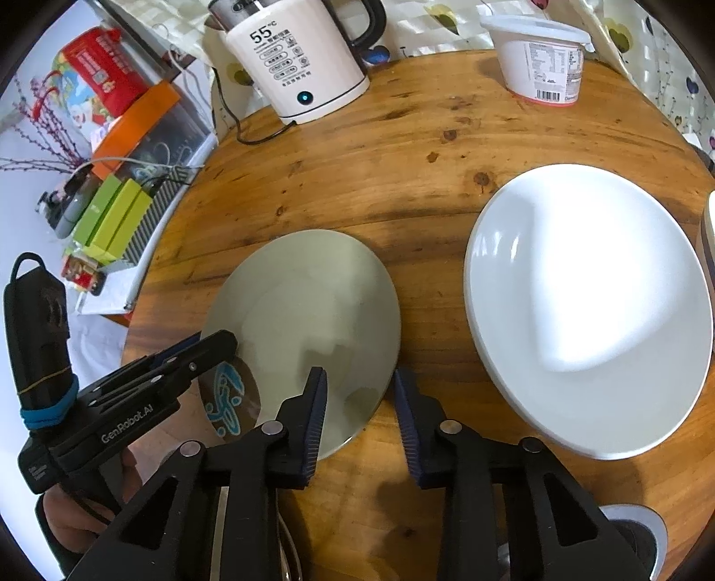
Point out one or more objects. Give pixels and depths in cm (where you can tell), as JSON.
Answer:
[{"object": "white lidded plastic tub", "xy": [541, 58]}, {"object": "large glossy white plate", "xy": [590, 309], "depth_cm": 8.4}]

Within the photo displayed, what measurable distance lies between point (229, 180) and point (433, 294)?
326 millimetres

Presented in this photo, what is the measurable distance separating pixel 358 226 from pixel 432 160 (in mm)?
83

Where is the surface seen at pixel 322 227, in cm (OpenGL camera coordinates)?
(-2.7, 5.8, -20.5)

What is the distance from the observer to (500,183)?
160 mm

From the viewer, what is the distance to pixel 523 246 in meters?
0.084

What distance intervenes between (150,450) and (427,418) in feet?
0.954

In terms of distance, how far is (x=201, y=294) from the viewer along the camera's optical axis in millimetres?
239

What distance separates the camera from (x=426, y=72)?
0.890ft

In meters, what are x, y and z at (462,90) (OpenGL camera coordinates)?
(0.120, 0.242, -0.224)

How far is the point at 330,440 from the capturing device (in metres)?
0.120

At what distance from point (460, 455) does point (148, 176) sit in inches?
26.29

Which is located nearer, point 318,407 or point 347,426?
point 318,407

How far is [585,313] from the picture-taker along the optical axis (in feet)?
0.281

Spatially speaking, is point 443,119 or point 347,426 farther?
point 443,119

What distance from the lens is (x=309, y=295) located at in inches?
6.53

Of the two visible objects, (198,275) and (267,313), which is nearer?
(267,313)

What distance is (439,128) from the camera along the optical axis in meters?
0.206
